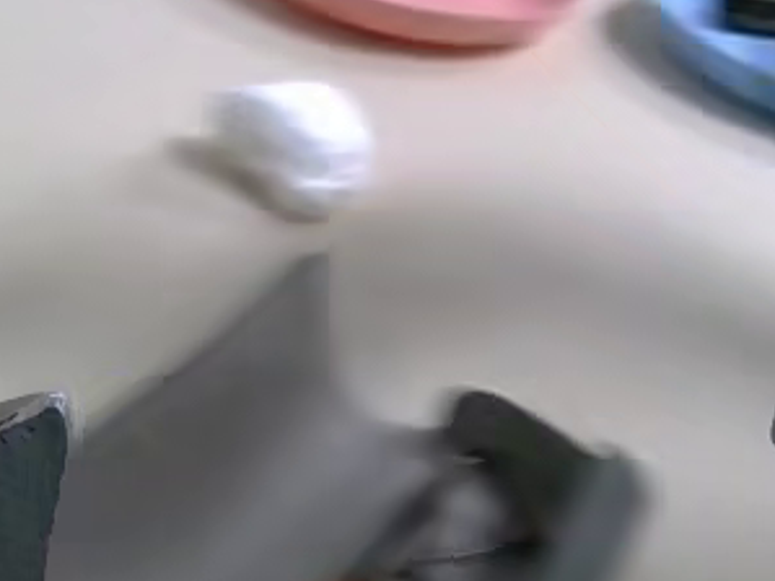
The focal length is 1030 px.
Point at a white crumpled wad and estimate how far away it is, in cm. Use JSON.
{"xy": [296, 138], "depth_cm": 34.5}
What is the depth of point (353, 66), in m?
0.449
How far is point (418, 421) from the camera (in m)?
0.283
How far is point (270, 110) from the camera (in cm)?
34.6
